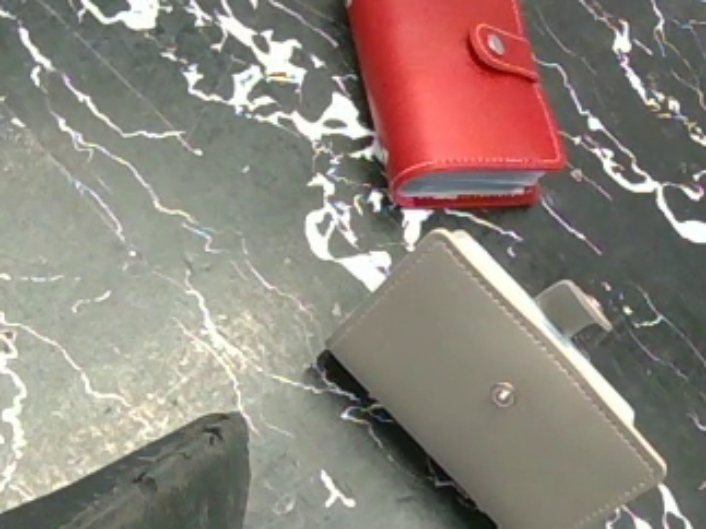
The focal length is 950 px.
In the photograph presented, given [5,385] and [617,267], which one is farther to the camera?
[617,267]

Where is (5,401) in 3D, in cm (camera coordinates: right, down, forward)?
(-10.4, 4.2, 31.1)

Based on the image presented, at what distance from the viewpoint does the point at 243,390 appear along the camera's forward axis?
33.4 centimetres

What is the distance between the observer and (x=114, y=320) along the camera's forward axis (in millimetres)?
332

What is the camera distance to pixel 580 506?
296 millimetres

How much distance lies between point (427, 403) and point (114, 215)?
12.6cm

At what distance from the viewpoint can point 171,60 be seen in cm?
38.0

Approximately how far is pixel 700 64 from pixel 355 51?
0.19 metres

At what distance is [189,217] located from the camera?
355 mm

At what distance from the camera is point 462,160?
14.12 inches

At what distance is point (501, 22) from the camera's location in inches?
15.48

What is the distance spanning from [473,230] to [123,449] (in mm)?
160

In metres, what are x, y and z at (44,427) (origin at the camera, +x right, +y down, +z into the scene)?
(-0.093, 0.051, 0.312)

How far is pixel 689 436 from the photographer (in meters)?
0.38

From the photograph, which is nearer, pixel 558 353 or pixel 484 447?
pixel 558 353

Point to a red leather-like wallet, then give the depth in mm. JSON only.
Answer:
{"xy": [449, 77], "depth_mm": 373}

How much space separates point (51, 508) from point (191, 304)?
0.23m

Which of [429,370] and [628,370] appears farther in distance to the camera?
[628,370]
